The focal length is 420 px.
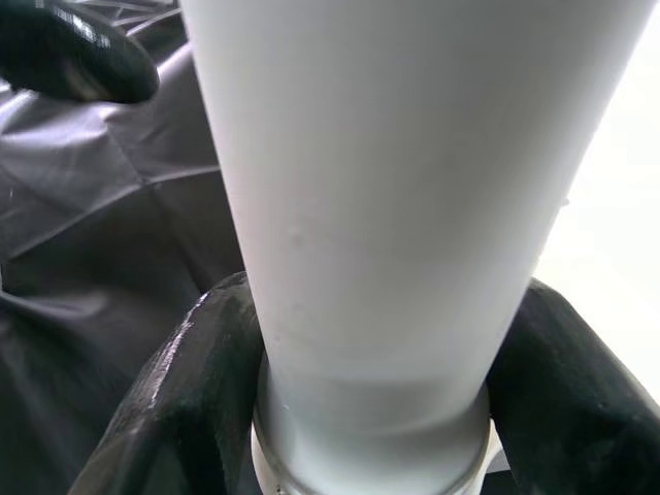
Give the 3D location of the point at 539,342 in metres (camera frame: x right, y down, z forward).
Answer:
(0.031, 0.015, 0.062)

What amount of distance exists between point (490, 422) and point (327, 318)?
39 millimetres

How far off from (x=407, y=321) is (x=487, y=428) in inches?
1.29

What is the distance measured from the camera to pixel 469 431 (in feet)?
0.222

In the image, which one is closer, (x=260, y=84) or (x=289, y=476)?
(x=260, y=84)

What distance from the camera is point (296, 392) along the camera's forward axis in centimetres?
6.3

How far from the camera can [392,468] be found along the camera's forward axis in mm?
65

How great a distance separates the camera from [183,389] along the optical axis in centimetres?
5.6

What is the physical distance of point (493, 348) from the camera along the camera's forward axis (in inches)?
2.37

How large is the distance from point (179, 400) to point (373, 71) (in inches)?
1.86

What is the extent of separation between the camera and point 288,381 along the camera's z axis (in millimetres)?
64

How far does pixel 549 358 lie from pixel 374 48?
0.161 feet

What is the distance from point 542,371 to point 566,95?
0.126 feet

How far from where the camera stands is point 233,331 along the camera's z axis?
0.216ft

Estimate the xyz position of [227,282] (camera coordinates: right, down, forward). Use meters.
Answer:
(-0.019, 0.008, 0.077)

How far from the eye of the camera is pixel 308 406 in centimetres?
6.3

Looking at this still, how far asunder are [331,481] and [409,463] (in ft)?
0.042

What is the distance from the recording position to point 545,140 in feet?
0.152

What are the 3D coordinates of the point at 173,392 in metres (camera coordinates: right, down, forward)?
(-0.021, 0.020, 0.056)
